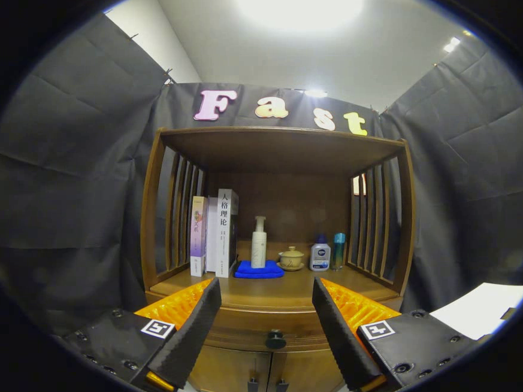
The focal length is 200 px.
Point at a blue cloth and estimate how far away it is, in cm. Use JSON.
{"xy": [245, 272], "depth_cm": 48.6}
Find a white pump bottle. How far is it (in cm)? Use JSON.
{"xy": [258, 236], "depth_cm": 56.4}
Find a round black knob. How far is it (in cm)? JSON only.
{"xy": [277, 342], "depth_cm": 26.8}
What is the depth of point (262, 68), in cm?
136.4
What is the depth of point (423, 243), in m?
0.83
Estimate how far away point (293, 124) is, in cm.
116.7
